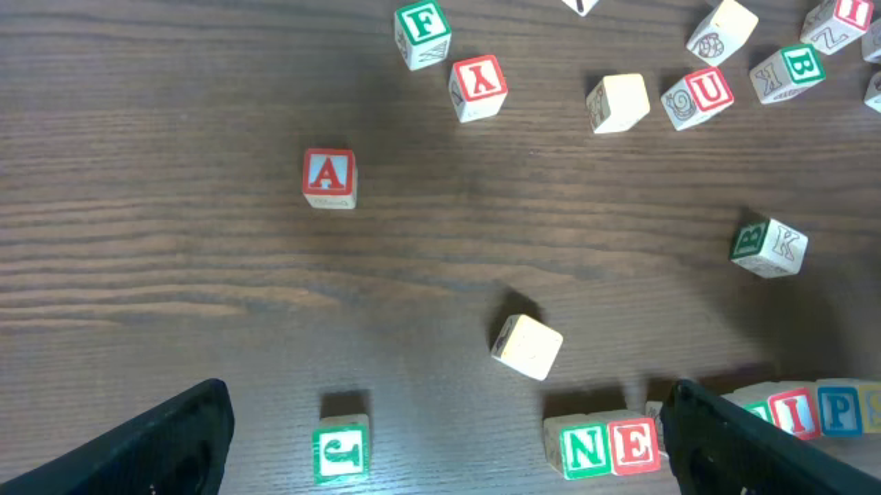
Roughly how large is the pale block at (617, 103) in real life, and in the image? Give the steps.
Actual size ~ 3.8 cm
Edge pixels: (612, 76), (623, 129)
Size in pixels = sqrt((623 - 612)**2 + (129 - 76)**2) = 54 px
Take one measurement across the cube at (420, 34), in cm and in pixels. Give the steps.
Actual size ~ 3.8 cm
Edge pixels: (397, 42), (449, 25)
Size in pixels = sqrt((449 - 397)**2 + (42 - 25)**2) = 55 px
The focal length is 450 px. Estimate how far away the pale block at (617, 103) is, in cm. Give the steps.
Depth = focal length * actual size / size in pixels = 450 * 3.8 / 54 = 31.7 cm
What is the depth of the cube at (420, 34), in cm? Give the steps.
Depth = focal length * actual size / size in pixels = 450 * 3.8 / 55 = 31.1 cm
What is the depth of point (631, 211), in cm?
32.6
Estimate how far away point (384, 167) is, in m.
0.311
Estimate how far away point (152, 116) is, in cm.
30.0
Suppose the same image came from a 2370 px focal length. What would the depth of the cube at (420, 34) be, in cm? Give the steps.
Depth = focal length * actual size / size in pixels = 2370 * 3.8 / 55 = 163.7 cm
